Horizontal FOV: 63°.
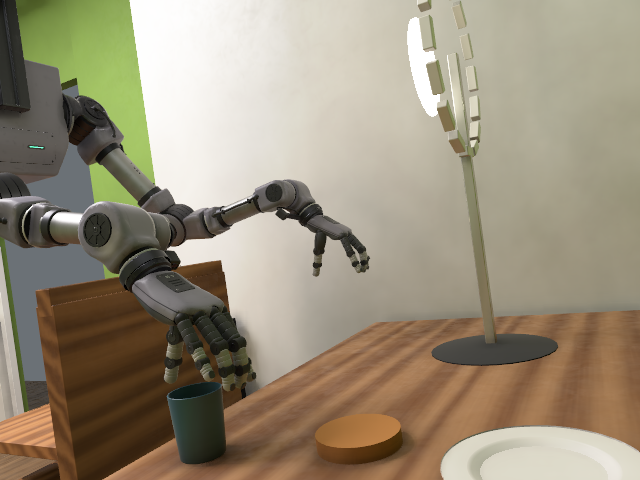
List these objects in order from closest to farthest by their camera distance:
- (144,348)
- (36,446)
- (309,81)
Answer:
(144,348) < (36,446) < (309,81)

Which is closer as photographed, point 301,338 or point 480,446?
point 480,446

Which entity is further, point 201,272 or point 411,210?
point 411,210

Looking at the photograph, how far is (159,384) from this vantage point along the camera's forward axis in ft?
3.594

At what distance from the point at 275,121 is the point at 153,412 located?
86.4 cm

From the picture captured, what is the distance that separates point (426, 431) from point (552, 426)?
0.140 m

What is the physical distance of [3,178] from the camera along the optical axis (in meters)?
0.834

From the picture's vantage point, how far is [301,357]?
1.541m

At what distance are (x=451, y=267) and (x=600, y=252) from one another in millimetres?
335

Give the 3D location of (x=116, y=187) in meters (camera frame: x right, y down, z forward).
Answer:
(-0.992, -0.256, 2.529)

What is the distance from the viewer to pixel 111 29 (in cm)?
246.9

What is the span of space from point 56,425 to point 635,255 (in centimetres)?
121.1

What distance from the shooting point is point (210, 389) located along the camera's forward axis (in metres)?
0.665

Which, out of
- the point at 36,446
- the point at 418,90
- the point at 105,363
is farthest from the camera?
the point at 36,446

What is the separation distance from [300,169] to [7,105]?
0.732 m

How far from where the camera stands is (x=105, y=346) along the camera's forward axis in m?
0.989

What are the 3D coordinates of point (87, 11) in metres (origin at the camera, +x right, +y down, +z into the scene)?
(-1.136, -1.116, 2.535)

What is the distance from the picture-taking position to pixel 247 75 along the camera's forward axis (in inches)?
61.34

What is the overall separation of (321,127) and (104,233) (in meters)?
0.908

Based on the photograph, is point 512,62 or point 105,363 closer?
point 105,363

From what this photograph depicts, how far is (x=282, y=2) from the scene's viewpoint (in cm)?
148.6

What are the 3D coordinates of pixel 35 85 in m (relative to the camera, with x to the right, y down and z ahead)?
(-0.633, -0.344, 1.154)

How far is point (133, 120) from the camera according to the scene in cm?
244.5
